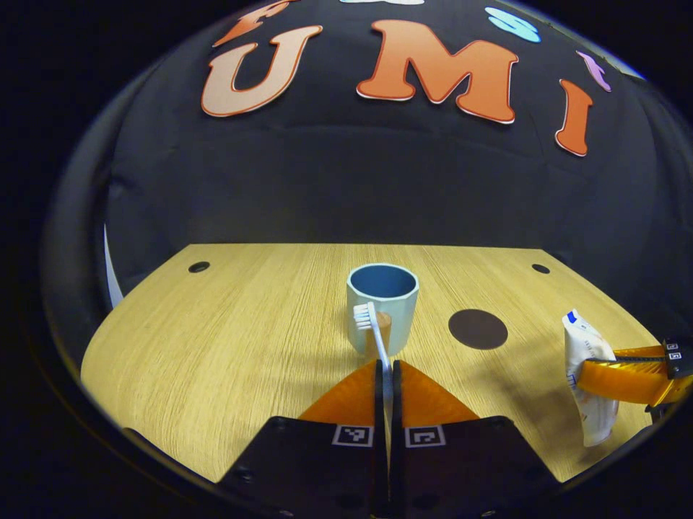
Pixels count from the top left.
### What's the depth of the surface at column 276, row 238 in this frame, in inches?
Approximately 22.2 inches

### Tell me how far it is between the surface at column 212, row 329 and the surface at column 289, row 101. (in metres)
Approximately 0.484 metres

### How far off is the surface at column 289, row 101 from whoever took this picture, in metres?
Approximately 0.356 metres

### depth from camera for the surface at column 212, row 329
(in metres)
Approximately 0.286 metres

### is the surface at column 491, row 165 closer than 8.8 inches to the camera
No

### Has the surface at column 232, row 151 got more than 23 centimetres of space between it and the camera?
Yes

